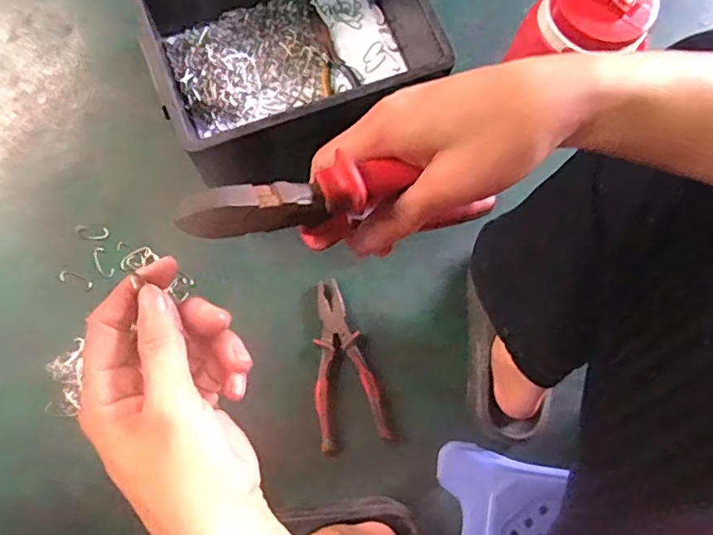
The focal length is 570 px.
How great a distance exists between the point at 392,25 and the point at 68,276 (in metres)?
0.548

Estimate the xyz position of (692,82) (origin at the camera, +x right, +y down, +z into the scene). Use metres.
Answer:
(0.140, -0.077, 0.243)

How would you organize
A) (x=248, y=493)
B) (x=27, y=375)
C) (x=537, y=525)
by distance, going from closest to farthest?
(x=248, y=493)
(x=537, y=525)
(x=27, y=375)

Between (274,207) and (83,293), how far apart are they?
0.549m

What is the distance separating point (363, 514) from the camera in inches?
24.16

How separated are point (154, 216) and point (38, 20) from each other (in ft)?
1.116

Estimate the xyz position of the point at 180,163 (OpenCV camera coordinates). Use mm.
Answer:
(-225, -133, 718)

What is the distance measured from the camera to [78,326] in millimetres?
681

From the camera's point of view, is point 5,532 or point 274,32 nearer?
point 5,532

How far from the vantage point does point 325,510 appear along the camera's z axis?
0.618 metres

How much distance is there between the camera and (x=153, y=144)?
2.398 feet

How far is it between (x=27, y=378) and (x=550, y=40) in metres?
0.711

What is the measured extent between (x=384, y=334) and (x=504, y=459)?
0.206m

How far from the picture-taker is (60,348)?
0.677 m

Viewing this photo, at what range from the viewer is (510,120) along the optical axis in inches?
9.02

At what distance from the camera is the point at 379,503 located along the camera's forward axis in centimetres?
62.4

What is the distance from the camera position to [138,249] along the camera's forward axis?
2.314 feet

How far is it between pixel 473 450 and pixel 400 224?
46.0cm

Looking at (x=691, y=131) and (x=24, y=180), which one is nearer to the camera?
(x=691, y=131)

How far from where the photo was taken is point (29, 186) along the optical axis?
0.720 m

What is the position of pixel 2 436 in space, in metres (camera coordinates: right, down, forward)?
(-0.408, 0.194, 0.640)

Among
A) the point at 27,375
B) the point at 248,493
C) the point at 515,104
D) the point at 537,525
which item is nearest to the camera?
the point at 515,104
